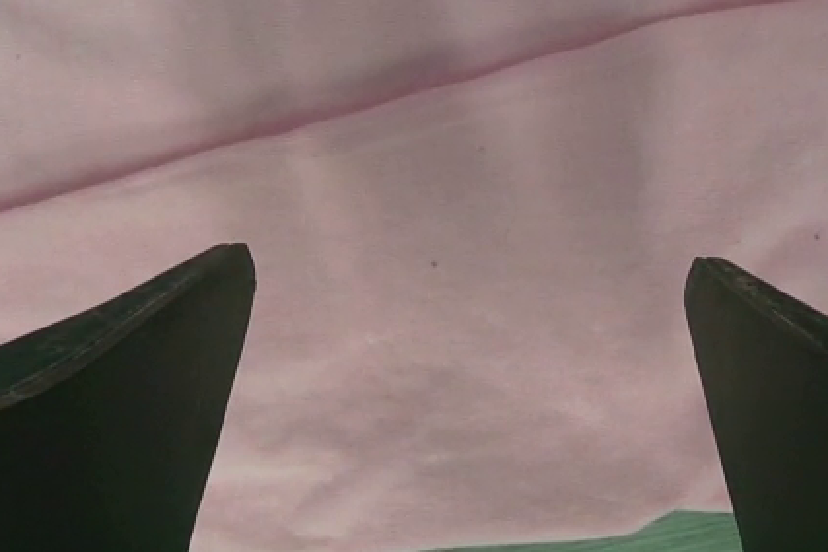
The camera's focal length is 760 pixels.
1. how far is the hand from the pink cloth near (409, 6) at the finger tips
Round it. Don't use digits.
six centimetres
